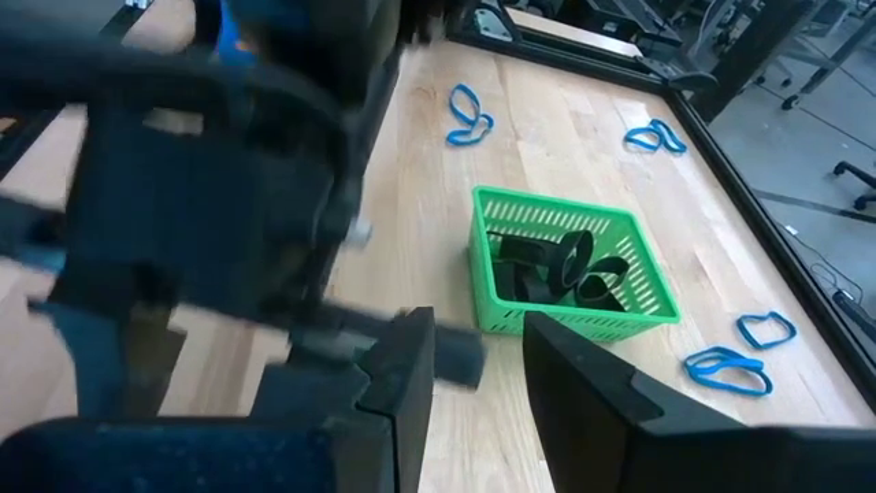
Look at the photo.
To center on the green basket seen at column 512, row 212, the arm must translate right.
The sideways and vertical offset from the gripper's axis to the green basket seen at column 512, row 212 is 49 millimetres to the right and 47 millimetres down.
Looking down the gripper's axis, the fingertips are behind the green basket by 264 millimetres.
